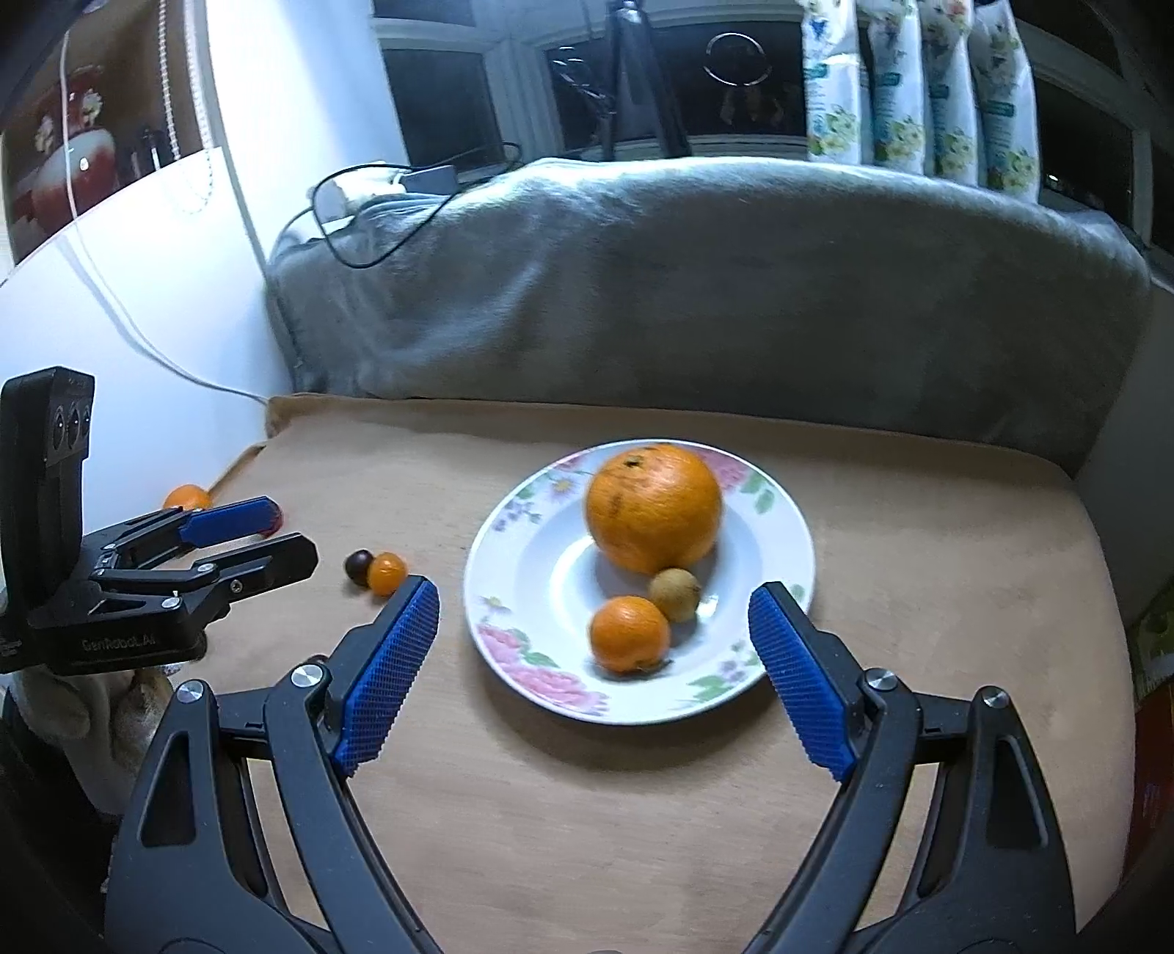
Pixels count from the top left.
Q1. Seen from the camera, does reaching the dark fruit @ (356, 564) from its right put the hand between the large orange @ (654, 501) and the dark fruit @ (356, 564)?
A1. Yes.

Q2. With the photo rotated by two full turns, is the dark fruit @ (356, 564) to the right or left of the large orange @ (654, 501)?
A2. Left.

